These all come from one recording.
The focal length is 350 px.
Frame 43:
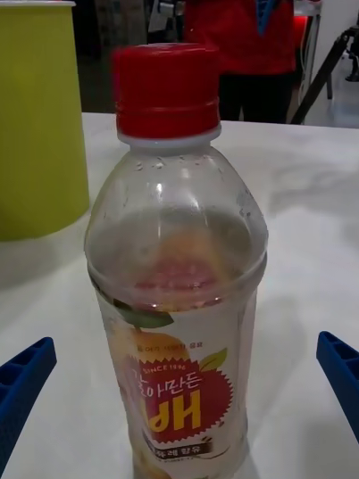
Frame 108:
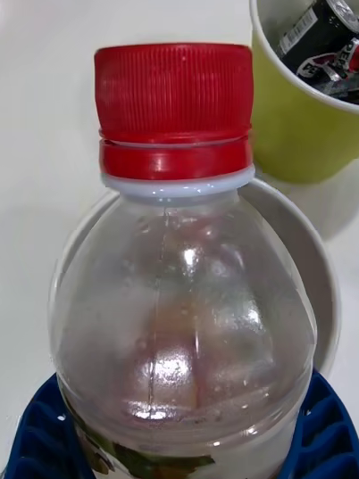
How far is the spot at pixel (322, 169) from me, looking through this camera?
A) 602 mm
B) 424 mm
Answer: B)
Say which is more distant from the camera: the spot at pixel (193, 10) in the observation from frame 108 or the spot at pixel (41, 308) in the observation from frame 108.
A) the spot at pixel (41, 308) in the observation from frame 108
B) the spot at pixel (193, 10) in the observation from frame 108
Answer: B)
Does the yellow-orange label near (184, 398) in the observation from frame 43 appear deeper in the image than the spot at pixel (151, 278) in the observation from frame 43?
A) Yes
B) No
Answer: A)
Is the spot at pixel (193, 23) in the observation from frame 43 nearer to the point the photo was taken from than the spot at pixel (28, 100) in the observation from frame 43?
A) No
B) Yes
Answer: A)
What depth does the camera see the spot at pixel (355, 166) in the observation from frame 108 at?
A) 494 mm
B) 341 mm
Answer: A)
